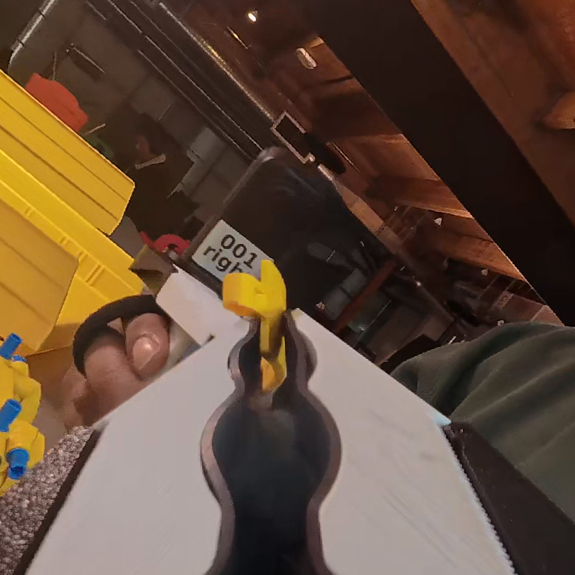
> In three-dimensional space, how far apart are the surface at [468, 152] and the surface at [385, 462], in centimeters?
476.4 cm
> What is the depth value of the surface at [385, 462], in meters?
0.086 m
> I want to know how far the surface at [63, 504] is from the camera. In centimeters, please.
7.7 cm
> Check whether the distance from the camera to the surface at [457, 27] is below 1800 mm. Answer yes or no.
no
